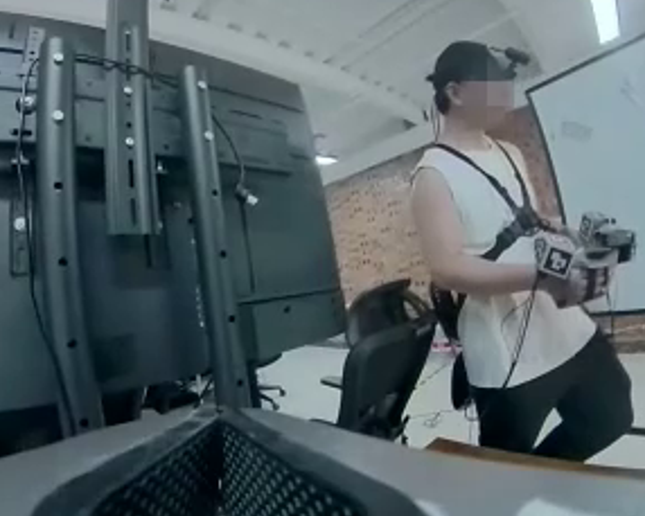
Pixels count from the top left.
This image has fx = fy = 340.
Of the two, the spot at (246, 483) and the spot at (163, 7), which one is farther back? spot at (163, 7)
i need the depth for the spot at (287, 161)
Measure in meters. 0.64
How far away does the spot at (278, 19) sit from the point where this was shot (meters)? 2.18
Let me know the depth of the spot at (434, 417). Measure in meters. 2.53
